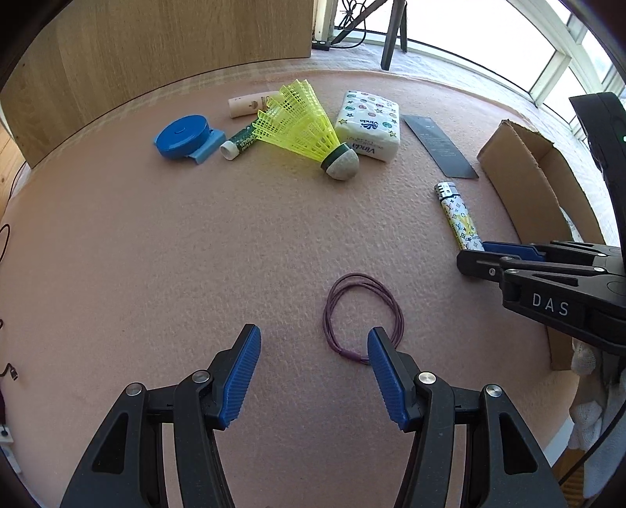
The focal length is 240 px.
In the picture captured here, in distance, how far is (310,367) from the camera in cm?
12.8

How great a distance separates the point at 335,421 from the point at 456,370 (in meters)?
0.087

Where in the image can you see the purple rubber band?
(362, 315)

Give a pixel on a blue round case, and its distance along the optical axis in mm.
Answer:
(182, 137), 156 mm

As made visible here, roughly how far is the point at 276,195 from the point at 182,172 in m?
0.088

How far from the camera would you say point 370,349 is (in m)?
0.112

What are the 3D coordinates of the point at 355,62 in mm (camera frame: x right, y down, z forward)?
(65, -325, 275)

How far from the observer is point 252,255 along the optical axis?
0.148 meters

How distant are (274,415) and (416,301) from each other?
4.41 inches

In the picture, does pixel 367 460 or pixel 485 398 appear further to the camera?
pixel 367 460

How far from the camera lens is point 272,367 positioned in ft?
0.413

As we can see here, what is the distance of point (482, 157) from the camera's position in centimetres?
19.7

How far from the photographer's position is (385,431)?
0.117m

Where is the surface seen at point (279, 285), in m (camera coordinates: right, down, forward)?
(-0.021, 0.011, 0.143)

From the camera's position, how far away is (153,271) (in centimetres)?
13.7

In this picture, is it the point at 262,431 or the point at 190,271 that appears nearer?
the point at 262,431

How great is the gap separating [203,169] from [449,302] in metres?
0.212

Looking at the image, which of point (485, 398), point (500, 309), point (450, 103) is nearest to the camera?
point (485, 398)

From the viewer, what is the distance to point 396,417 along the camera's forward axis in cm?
6.7
